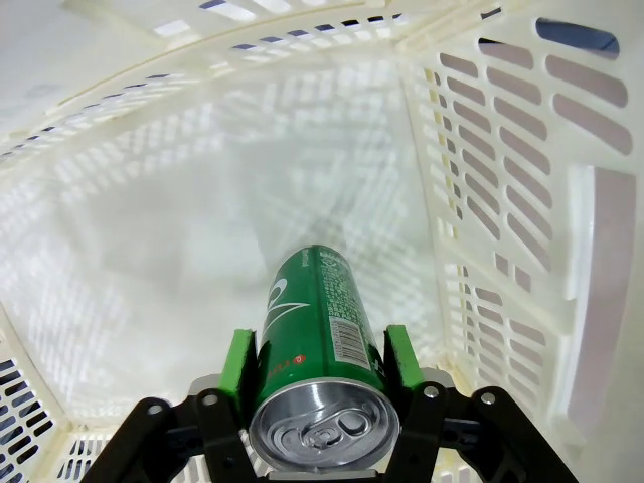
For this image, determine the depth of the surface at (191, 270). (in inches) 9 in
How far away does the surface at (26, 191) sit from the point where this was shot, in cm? 20 cm
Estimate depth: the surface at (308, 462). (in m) 0.12 m
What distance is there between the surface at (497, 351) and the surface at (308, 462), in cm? 12 cm
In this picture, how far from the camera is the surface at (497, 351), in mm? 176 mm
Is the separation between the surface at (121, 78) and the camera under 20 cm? yes
